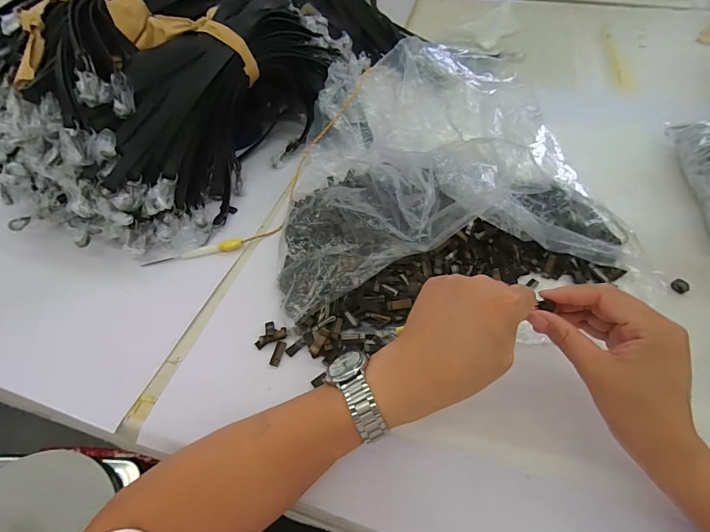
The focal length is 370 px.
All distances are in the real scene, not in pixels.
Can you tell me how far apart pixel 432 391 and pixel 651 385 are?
0.153m

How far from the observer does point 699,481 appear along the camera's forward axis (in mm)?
260

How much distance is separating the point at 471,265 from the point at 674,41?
0.866 metres

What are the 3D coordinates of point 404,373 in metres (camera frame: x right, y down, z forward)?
(0.038, 0.083, 0.289)

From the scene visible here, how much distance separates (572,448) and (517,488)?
6.0 cm

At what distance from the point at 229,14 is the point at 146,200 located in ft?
1.021

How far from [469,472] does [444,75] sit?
46.0cm

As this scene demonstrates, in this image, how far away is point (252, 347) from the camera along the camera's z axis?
0.417 metres

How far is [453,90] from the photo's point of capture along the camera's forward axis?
486 millimetres

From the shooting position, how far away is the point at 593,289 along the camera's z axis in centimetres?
30.3

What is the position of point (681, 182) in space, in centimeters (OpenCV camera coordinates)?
(47.0, -12.1, 54.0)

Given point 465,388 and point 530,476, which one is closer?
point 465,388

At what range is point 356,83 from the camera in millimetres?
583

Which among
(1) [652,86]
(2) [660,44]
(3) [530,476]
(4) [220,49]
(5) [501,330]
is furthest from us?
(2) [660,44]

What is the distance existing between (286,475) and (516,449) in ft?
0.681

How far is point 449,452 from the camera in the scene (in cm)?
34.8

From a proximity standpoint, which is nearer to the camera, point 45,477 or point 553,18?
point 45,477

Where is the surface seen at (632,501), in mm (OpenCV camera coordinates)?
(224, 190, 302)

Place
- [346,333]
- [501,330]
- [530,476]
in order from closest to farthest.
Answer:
[501,330] < [530,476] < [346,333]

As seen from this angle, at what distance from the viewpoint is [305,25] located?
631mm

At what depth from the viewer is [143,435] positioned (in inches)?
14.35

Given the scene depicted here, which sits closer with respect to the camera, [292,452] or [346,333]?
[292,452]

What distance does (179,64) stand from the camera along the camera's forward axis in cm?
50.9
